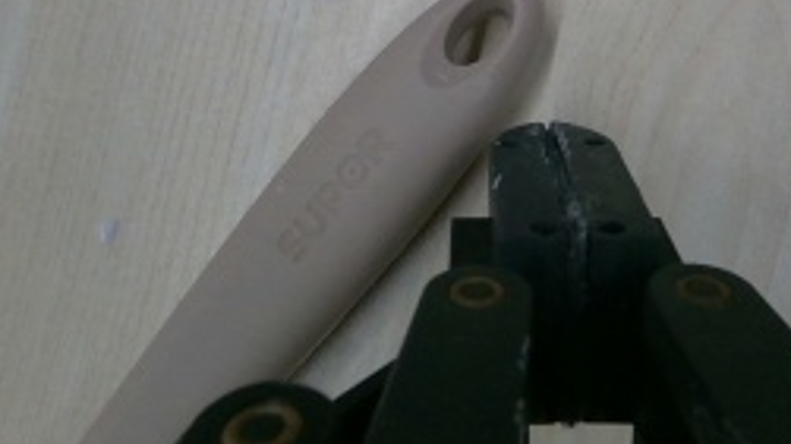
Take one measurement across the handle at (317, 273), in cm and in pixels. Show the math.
Physical size ≈ 2.5 cm
Endpoints: (248, 217), (355, 305)
Size in pixels = √((355 - 248)² + (305 - 217)²) = 139 px
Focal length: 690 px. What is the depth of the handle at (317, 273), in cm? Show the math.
Depth = focal length × physical size / size in pixels = 690 × 2.5 / 139 = 12.4 cm
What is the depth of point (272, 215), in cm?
12.3
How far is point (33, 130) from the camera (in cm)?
12.9
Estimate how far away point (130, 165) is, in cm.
12.8
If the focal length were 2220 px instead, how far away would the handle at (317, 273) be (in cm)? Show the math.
Depth = focal length × physical size / size in pixels = 2220 × 2.5 / 139 = 39.9 cm
